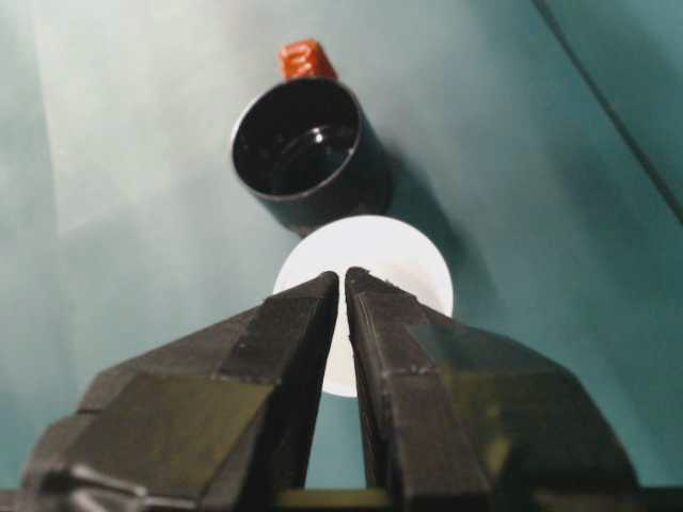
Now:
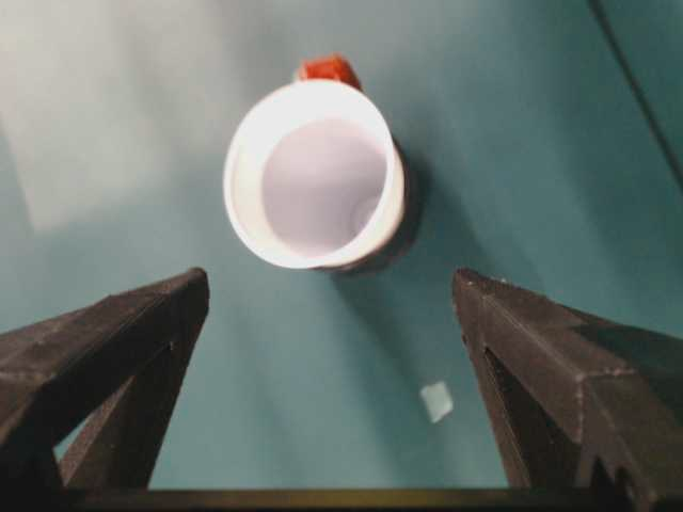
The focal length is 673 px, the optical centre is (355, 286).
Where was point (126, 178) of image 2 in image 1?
[141, 182]
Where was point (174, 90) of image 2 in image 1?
[191, 110]
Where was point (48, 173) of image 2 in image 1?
[79, 183]
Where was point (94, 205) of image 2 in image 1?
[111, 205]
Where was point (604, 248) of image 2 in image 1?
[565, 205]
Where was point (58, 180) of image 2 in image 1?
[85, 188]
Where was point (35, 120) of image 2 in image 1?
[77, 144]
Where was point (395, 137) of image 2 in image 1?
[374, 130]
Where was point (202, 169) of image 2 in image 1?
[205, 169]
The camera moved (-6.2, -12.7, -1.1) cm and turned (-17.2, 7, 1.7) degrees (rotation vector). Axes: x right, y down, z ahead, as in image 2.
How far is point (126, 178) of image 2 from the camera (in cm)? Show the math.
In image 1: (141, 182)
Lens distortion: small
Without the rotation = (141, 182) rotated by (17.2, -7, -1.7) degrees = (12, -45)
Shift in y = -45 - 178 = -223 px
Pixels from centre = -45 - 286 = -331 px
Depth = (focal length * move down - pixels from centre * move ahead) / shift = (673 * (-12.7) - (-331) * (-1.1)) / (-223) = (-8547.1 - 364.1) / (-223) = -8911.2 / (-223) = 40.0 cm
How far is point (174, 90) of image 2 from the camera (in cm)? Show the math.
In image 1: (191, 110)
Lens distortion: small
Without the rotation = (191, 110) rotated by (17.2, -7, -1.7) degrees = (60, -139)
Shift in y = -139 - 90 = -229 px
Pixels from centre = -139 - 286 = -425 px
Depth = (focal length * move down - pixels from centre * move ahead) / shift = (673 * (-12.7) - (-425) * (-1.1)) / (-229) = (-8547.1 - 467.5) / (-229) = -9014.6 / (-229) = 39.4 cm
